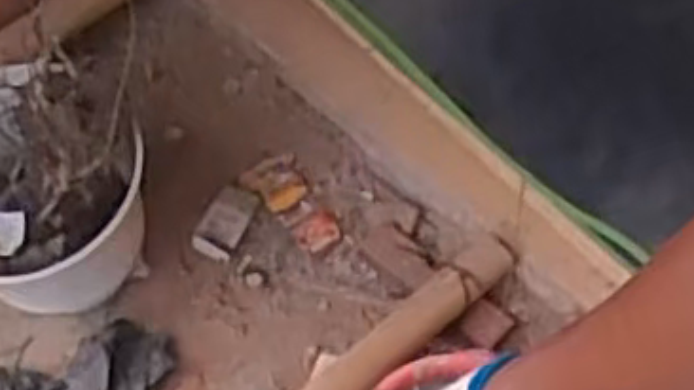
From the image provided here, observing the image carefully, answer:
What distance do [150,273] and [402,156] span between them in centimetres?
38.1

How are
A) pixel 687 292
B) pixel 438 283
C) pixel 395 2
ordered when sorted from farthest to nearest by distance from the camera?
pixel 395 2 > pixel 438 283 > pixel 687 292

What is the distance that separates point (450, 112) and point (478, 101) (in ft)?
0.167

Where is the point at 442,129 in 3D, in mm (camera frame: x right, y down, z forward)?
(130, -89, 1634)

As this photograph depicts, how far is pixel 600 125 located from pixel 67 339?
2.529 ft

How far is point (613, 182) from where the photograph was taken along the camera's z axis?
5.245 feet

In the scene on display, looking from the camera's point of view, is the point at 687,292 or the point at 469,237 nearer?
the point at 687,292

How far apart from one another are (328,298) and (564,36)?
51.1cm

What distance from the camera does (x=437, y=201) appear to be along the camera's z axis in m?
1.644

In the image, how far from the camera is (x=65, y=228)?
57.24 inches

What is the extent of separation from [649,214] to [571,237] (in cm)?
10.8

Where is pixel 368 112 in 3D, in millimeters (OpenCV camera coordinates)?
(31, -117, 1705)

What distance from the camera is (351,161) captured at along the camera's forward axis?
1.706 metres

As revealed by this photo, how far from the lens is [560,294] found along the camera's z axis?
1.580 meters

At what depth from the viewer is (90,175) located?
1398mm

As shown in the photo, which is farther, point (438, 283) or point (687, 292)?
point (438, 283)

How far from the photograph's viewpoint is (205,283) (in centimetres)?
163.5

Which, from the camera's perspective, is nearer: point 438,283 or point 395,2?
point 438,283

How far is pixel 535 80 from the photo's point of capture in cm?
168.6

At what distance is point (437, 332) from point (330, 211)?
247mm

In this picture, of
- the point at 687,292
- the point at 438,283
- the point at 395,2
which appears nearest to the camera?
the point at 687,292

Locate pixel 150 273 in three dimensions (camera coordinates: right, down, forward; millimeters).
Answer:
(-265, 106, 1637)

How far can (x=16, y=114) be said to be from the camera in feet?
4.412
